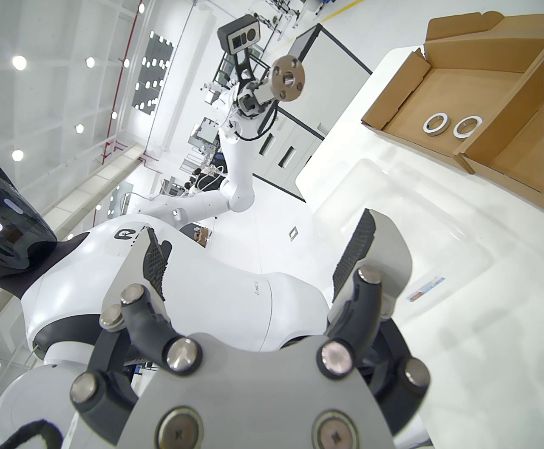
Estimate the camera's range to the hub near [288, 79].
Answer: 0.3 meters.
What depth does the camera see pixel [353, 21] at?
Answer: 2.6 meters.
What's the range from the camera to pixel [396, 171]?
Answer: 0.5 meters.
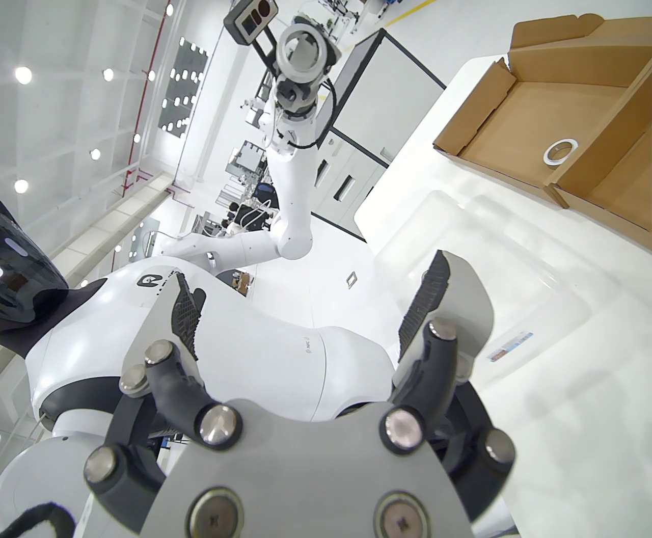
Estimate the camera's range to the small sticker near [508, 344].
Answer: 0.3 meters.
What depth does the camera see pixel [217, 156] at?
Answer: 5.0 meters.
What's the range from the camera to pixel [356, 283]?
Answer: 1.8 meters.
